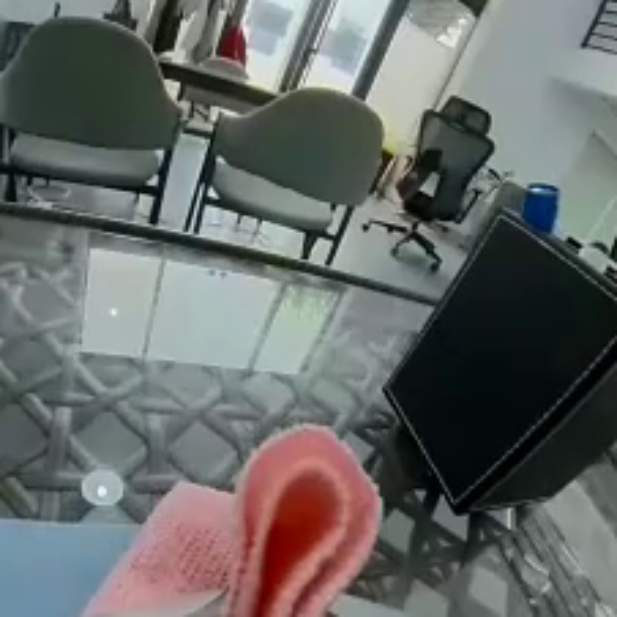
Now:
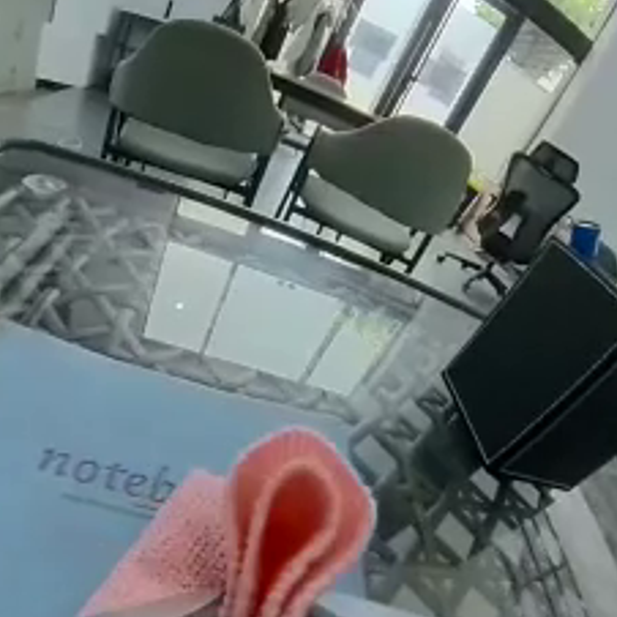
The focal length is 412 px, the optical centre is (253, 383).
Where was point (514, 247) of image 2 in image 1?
[436, 204]
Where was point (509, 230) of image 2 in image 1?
[429, 189]
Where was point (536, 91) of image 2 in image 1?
[438, 48]
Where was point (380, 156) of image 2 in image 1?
[289, 135]
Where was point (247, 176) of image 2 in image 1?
[152, 174]
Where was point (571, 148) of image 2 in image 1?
[480, 99]
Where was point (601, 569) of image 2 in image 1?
[597, 575]
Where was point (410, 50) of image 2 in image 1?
[308, 23]
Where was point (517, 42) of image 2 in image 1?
[414, 2]
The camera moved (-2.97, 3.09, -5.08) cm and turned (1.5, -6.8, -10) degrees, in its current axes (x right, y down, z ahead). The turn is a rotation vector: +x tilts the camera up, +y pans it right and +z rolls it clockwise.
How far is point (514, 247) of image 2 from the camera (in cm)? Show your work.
In image 1: (436, 204)
Lens distortion: too large to triangulate
Estimated depth ≈ 243.5 cm
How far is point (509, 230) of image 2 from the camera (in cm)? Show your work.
In image 1: (429, 189)
Lens distortion: too large to triangulate
Estimated depth ≈ 240.7 cm
